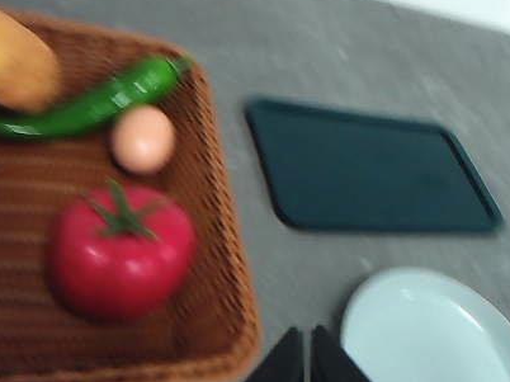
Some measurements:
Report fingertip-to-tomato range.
about 21.9 cm
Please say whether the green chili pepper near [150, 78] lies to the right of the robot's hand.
no
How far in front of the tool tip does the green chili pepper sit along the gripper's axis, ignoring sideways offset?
about 34.1 cm
